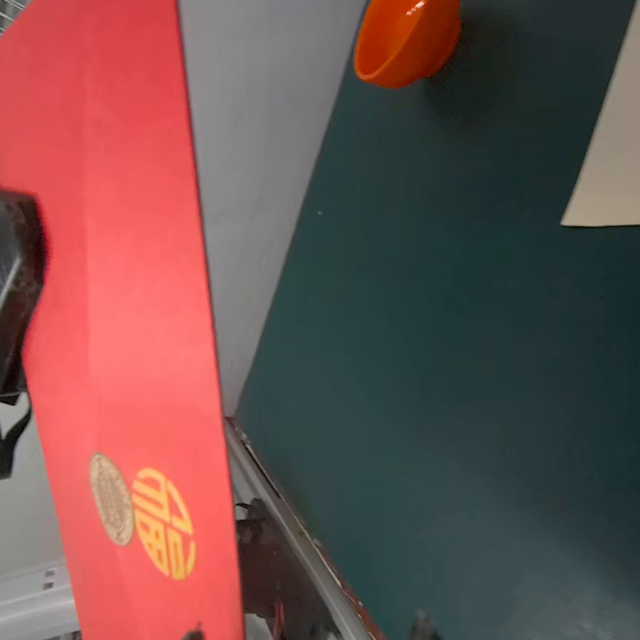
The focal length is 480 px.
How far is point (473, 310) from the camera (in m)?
0.342
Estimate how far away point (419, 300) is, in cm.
39.6
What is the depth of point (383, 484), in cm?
38.2
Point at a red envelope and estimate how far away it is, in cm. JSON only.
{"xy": [80, 83], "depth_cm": 10.2}
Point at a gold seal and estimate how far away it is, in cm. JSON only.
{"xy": [109, 483], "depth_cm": 13.5}
